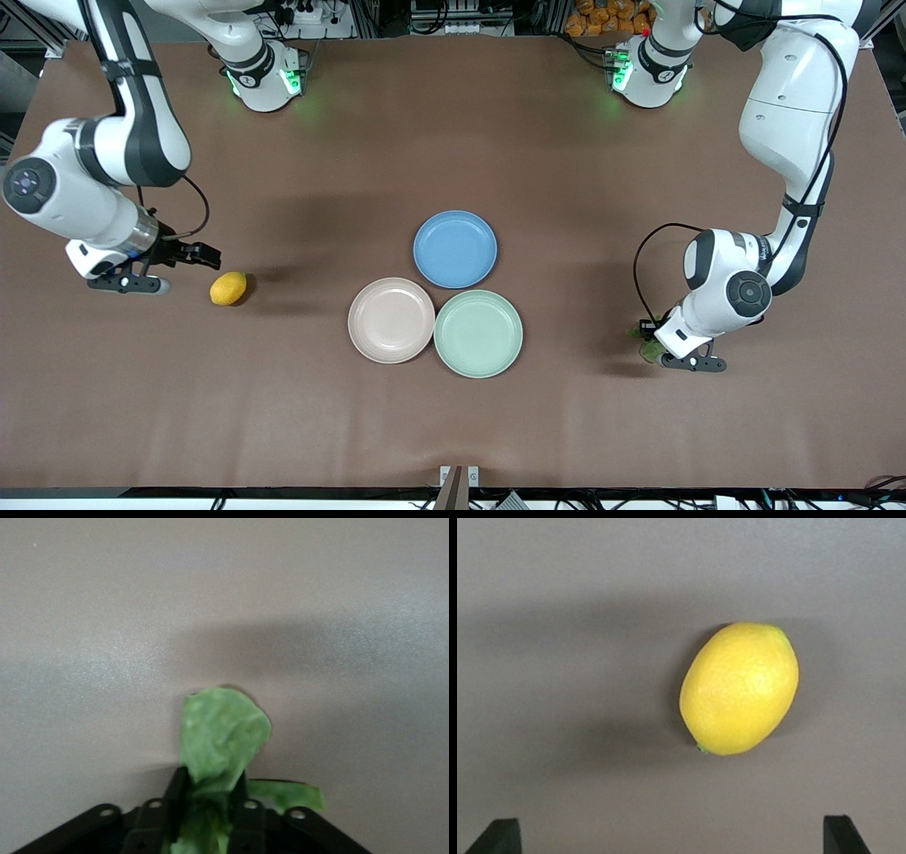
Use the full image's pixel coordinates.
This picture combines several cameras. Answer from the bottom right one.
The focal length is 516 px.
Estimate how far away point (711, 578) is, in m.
0.335
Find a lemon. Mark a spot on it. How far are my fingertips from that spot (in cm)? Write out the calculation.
Where the fingertips would meet: at (673, 823), depth ≈ 16.4 cm
Lemon: at (738, 687), depth ≈ 28.8 cm
Ahead = object depth - fingertip depth = 28.8 - 16.4 = 12.4 cm
Right of the fingertips ≈ 2.8 cm
Down from the fingertips ≈ -3.2 cm
Distance = √(ahead² + right² + down²) = √(12.4² + 2.8² + (-3.2)²) = 13.1 cm
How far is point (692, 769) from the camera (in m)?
0.356
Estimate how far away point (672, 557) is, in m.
0.334
